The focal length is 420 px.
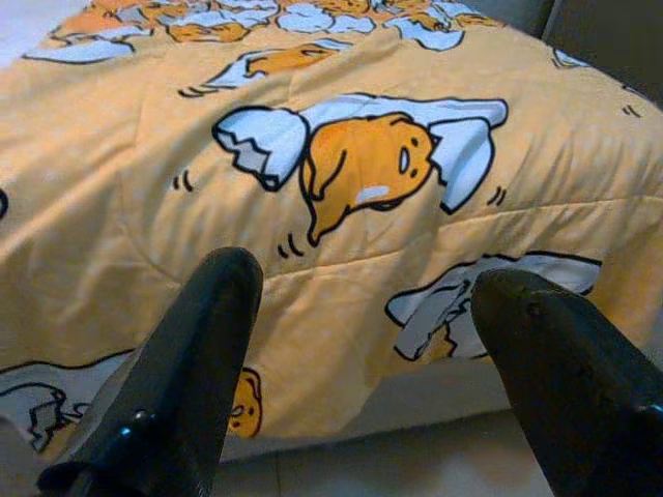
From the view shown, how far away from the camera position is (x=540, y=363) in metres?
0.077

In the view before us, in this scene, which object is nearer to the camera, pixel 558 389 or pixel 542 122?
pixel 558 389

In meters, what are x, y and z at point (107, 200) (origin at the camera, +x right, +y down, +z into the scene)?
(-0.201, -0.040, 0.376)

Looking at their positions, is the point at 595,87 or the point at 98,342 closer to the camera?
the point at 98,342

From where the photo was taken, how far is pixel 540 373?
7.7cm

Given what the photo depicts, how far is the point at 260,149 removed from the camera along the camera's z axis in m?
0.423

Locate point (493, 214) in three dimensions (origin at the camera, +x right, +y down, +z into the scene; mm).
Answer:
(173, -32, 450)

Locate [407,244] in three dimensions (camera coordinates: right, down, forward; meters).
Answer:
(0.077, 0.000, 0.428)

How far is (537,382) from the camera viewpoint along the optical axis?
0.078 m

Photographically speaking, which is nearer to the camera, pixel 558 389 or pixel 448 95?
pixel 558 389

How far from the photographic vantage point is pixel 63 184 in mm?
379

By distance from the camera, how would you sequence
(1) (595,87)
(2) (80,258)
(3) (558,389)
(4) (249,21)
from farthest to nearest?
(4) (249,21), (1) (595,87), (2) (80,258), (3) (558,389)

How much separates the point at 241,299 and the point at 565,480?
2.67 inches

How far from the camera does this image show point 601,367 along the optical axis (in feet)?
0.208

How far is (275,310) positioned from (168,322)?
0.366m

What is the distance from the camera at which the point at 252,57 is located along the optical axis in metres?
0.578

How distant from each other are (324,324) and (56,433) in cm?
32.3

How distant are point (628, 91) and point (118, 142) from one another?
62.7 cm

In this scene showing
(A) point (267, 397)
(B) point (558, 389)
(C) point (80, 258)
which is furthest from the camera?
(A) point (267, 397)

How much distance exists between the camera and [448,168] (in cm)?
43.4

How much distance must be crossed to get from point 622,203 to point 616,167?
43mm

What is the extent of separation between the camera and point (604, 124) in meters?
0.492

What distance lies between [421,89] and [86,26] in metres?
0.590
